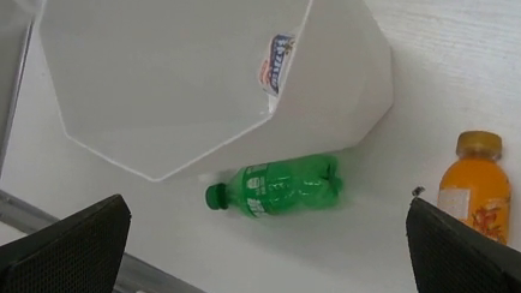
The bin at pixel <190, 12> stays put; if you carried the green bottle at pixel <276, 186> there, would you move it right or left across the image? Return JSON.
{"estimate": "left"}

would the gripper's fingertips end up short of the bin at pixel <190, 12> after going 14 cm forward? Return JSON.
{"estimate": true}

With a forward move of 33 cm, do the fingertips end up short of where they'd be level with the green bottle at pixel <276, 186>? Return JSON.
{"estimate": false}

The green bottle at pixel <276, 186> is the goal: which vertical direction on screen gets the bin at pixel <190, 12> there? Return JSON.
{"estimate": "down"}

